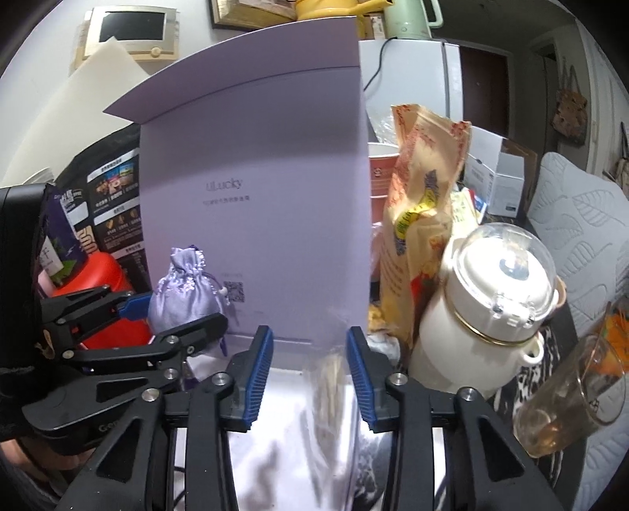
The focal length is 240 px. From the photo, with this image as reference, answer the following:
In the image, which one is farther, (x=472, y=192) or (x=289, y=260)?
(x=472, y=192)

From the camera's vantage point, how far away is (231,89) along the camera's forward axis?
0.500ft

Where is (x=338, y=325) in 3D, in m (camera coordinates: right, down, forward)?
(0.023, 0.046, 0.190)

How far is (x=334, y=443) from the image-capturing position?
0.172 m

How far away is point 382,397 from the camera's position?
72 millimetres

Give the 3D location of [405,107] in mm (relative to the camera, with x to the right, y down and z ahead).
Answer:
(93, -157, 184)

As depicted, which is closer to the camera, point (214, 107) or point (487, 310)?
point (487, 310)

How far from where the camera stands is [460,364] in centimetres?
12.7

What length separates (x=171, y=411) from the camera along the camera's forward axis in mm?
62

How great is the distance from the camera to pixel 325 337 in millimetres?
196

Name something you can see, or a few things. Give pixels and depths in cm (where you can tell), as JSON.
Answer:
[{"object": "glass cup", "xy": [570, 397]}, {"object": "orange bag", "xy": [425, 220], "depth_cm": 13.6}, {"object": "box lid", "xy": [256, 196], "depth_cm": 17.4}]

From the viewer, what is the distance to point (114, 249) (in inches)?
8.51

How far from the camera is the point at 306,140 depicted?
155mm

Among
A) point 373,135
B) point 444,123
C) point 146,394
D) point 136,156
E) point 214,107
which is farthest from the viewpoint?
point 373,135

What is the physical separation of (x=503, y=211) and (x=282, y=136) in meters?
0.552

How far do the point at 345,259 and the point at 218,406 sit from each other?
5.19 inches

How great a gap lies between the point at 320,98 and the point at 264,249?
0.401 ft

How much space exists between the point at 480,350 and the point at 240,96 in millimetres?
249
